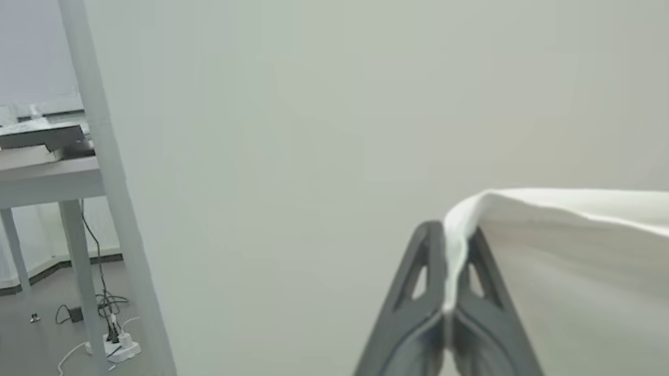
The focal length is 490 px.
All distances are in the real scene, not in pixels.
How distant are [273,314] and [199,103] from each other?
0.895 ft

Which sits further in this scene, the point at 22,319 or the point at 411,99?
the point at 22,319

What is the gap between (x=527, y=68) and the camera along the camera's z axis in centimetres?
53.7

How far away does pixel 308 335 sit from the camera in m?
0.64

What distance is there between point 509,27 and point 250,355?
521mm

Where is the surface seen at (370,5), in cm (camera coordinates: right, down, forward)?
(4.1, -20.2, 54.4)

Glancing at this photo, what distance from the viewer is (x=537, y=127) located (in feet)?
1.80

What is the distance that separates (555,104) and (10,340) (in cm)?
241.5

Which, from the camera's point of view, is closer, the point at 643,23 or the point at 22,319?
the point at 643,23

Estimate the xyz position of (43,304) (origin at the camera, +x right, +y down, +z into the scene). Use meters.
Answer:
(-1.390, 0.569, 2.587)

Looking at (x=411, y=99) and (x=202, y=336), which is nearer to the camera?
(x=411, y=99)

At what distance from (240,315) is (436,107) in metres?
0.36

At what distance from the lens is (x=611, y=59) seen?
0.52m

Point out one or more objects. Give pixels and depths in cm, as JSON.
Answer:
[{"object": "pale plain wall panel", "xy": [489, 11], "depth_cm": 53.0}]

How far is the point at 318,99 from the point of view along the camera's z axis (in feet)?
1.88

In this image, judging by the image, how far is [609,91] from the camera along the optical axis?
1.737 ft

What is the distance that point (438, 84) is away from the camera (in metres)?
0.55

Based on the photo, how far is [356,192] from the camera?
1.940 ft
